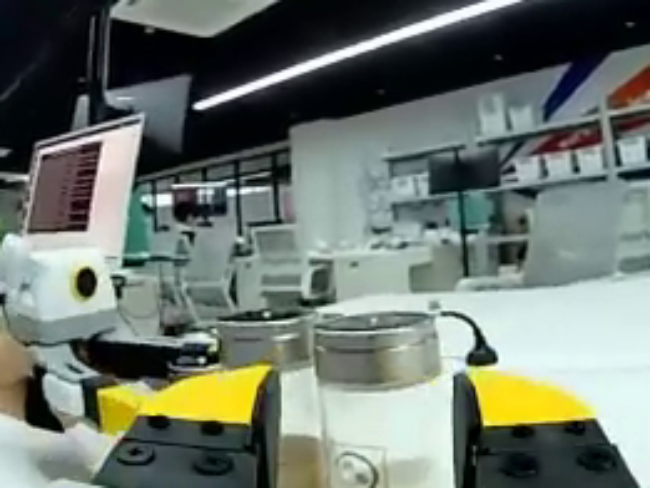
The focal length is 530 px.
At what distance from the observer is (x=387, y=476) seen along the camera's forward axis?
0.206 meters

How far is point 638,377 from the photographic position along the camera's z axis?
16.05 inches

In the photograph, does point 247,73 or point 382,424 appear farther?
point 247,73

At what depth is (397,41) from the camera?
14.736 feet

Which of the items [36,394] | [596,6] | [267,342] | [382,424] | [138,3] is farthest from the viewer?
[596,6]

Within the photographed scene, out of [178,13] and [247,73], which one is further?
[247,73]

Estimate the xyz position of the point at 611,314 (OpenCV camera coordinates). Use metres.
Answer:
(0.410, 0.121, 0.685)

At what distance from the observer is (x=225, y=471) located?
0.264ft

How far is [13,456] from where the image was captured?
0.333m

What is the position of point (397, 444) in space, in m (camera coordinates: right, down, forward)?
(0.028, 0.085, 0.207)

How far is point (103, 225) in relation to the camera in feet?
2.532

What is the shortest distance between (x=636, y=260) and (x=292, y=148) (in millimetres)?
3953

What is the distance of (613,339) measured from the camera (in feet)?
1.812

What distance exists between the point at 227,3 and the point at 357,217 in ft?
8.985

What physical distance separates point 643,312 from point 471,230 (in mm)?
3527

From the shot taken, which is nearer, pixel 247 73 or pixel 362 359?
pixel 362 359

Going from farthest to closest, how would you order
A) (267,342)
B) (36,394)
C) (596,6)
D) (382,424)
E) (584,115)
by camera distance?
(584,115) > (596,6) > (36,394) > (267,342) > (382,424)

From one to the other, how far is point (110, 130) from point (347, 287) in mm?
2895

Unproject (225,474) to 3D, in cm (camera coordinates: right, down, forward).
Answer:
(-1.7, 3.8, 8.0)

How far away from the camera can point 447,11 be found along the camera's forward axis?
3.714 metres

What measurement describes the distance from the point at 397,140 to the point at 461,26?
1.451 m

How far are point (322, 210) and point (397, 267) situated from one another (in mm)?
1761

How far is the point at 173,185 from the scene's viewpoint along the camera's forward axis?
18.064ft
